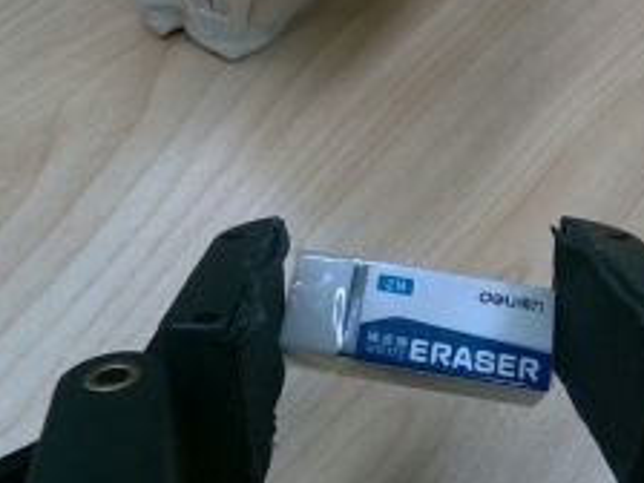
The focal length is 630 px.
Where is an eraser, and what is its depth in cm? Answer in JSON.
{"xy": [447, 332], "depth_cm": 10.3}
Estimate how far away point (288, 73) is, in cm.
19.1
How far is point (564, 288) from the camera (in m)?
0.103
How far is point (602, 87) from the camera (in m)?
0.195
